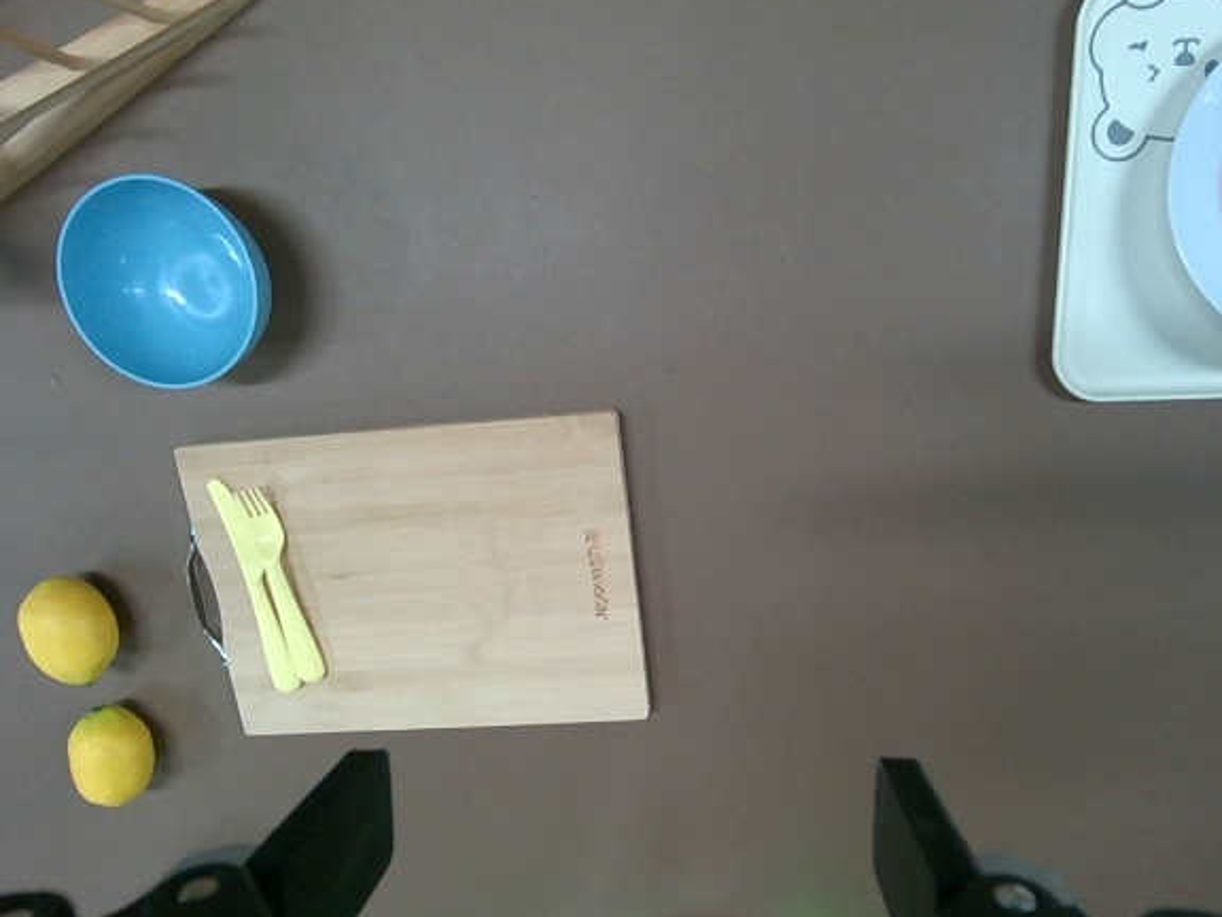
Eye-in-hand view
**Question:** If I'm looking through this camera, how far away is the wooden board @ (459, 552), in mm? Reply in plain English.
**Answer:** Measured from the camera, the wooden board @ (459, 552) is 608 mm away.

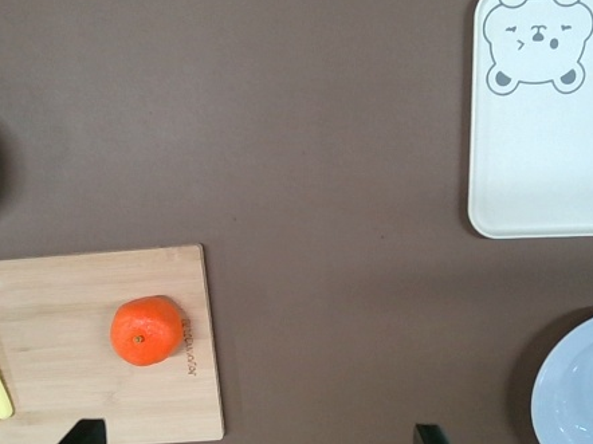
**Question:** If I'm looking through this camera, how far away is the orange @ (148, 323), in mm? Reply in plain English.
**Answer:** Measured from the camera, the orange @ (148, 323) is 541 mm away.

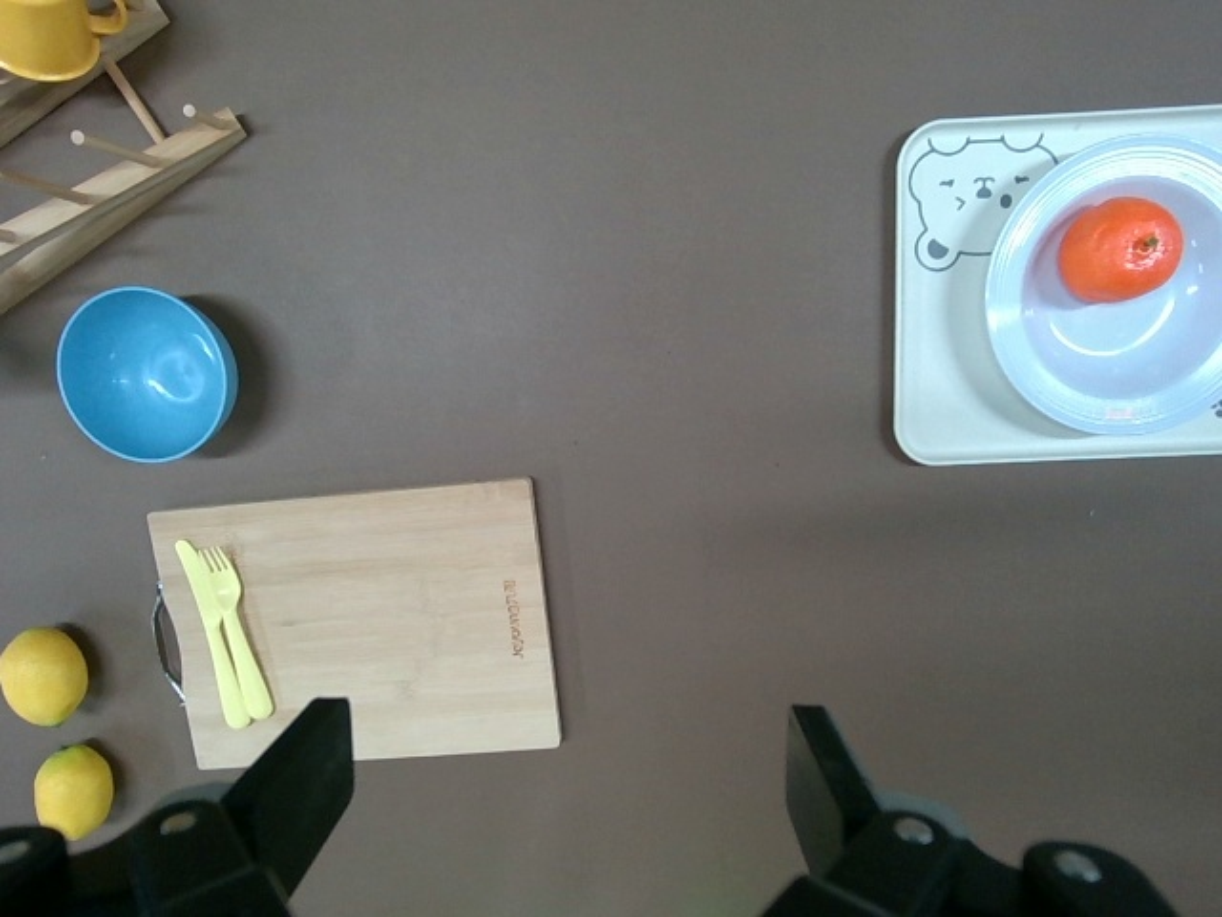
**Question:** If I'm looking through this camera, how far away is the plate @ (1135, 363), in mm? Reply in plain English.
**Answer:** Measured from the camera, the plate @ (1135, 363) is 589 mm away.

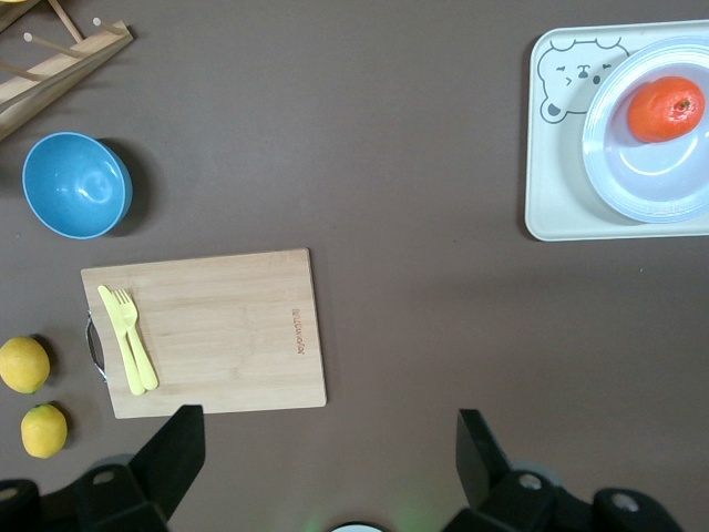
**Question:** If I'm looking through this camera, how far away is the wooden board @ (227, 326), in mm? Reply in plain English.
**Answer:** Measured from the camera, the wooden board @ (227, 326) is 621 mm away.

